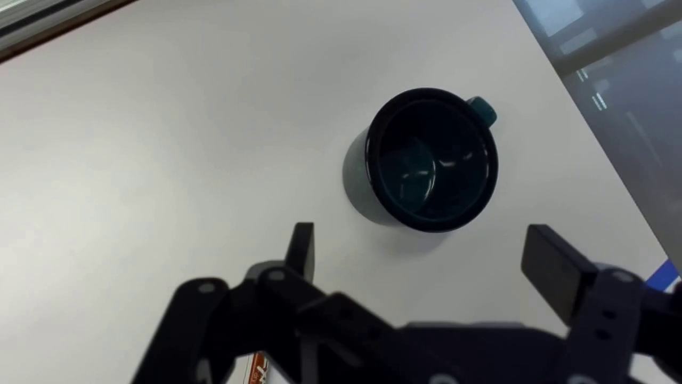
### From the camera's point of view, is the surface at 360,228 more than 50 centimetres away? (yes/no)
no

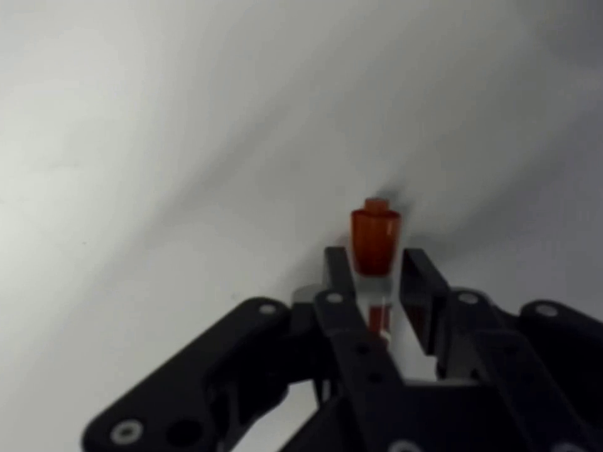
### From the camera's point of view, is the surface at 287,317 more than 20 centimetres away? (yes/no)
no

